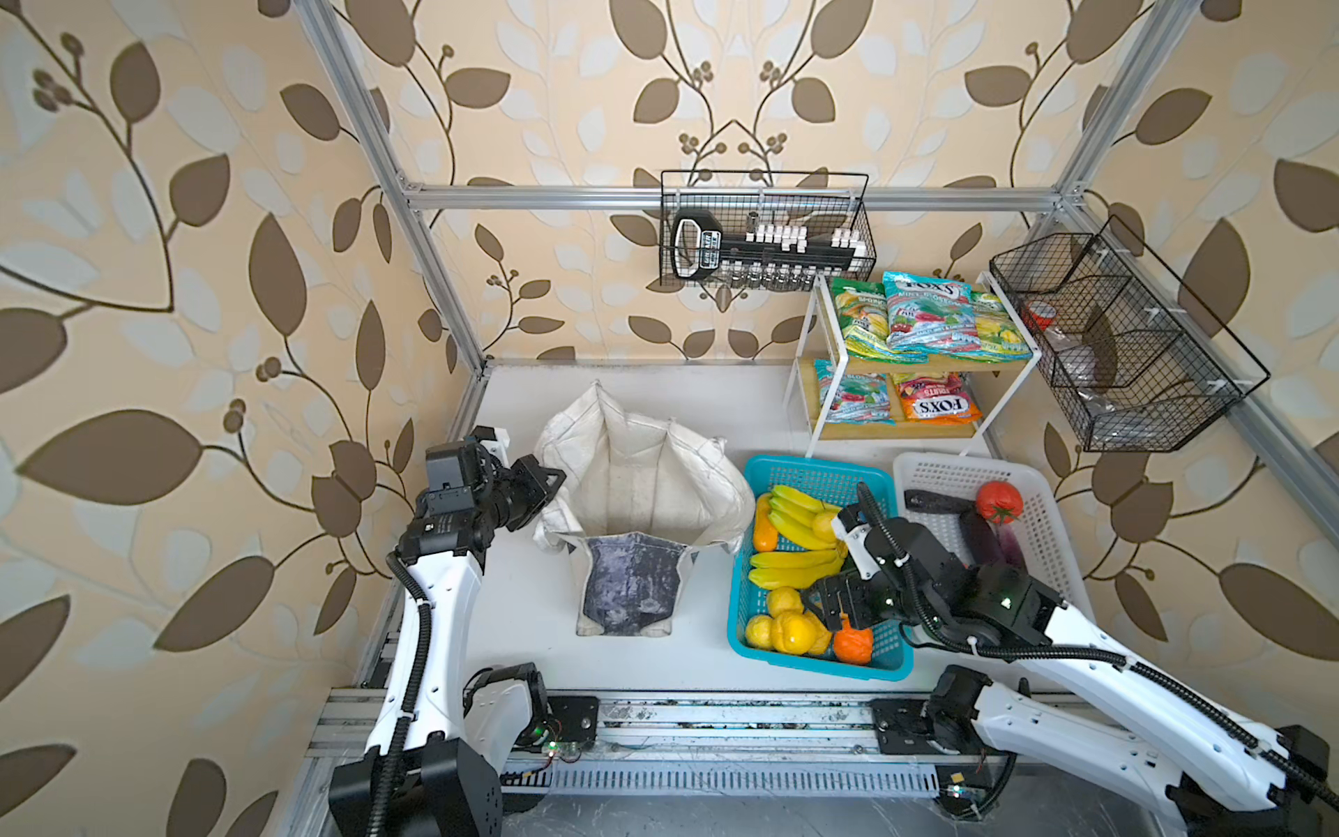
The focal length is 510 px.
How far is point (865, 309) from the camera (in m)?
0.79
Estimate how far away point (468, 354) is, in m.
1.22
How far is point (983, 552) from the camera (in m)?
0.88
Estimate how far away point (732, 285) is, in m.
0.90
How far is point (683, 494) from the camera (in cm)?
96.1
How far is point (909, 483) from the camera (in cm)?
96.6
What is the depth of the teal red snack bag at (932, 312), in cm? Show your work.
Endpoints: (887, 312), (976, 312)
True size ≈ 13.6 cm
Size in pixels = 976 - 887 = 89 px
Distance = focal length · true size / size in pixels = 510 · 13.6 / 89 = 77.9 cm
